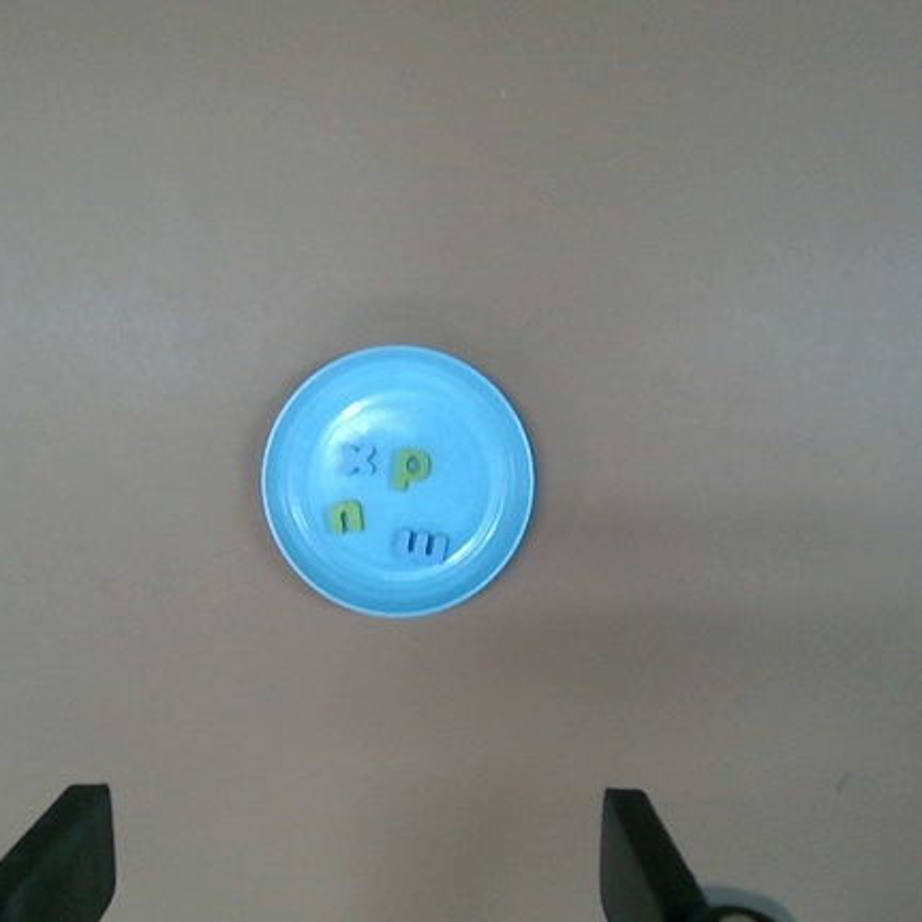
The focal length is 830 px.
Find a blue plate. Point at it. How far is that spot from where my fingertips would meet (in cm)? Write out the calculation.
Where the fingertips would meet: at (356, 836), depth ≈ 16.4 cm
Blue plate: at (482, 454), depth ≈ 62.8 cm
Ahead = object depth - fingertip depth = 62.8 - 16.4 = 46.4 cm
Right of the fingertips ≈ 6.6 cm
Down from the fingertips ≈ -11.4 cm
Straight-line distance = sqrt(ahead^2 + right^2 + down^2) = sqrt(46.4^2 + 6.6^2 + (-11.4)^2) = 48.2 cm
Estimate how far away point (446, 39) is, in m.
0.593
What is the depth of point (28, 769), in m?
0.662
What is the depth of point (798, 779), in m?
0.674
